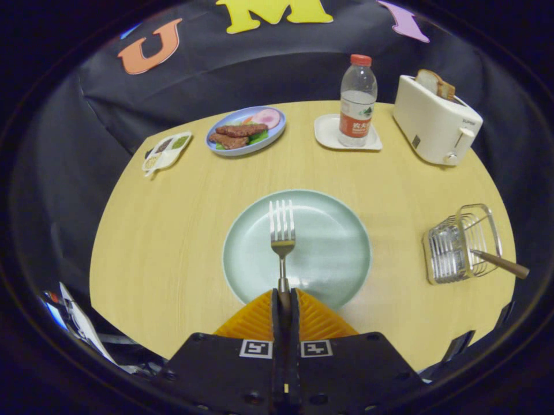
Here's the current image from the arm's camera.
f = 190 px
- Of pixel 170,97 and the plate near 333,253, which is a longer way from the camera? Answer in JSON.
- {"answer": "pixel 170,97"}
- Depth order question: does pixel 322,185 come after pixel 242,290 going away from the camera? Answer in JSON.
- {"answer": true}
- Checking: how far is pixel 216,128 from my camera right now? (Unit: centimetres) Answer in JSON.
- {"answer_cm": 41.2}
